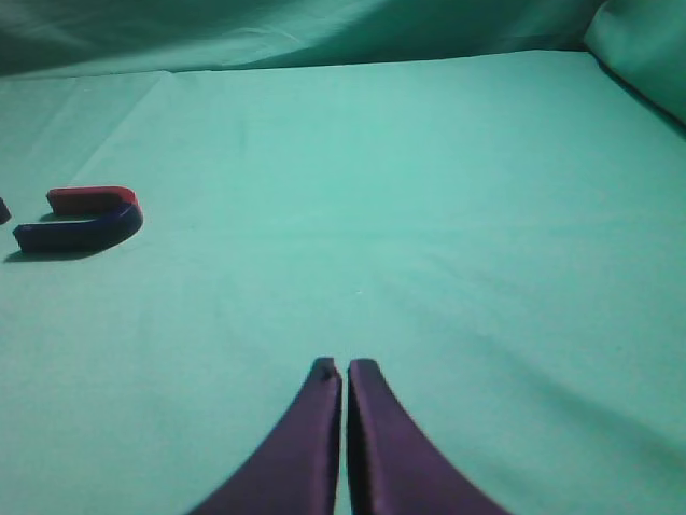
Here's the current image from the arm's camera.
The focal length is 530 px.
- Estimate depth: the surface at 22,103. I need it in centimetres. No need to be exact.
- Somewhere near 67 cm.
- What's the as-the-crow-flies distance from the surface at 33,463 to the surface at 83,412 in centimetres? No need to be exact.
- Close to 3 cm.
- Which is closer: the surface at 308,245, the surface at 83,412?
- That would be the surface at 83,412.
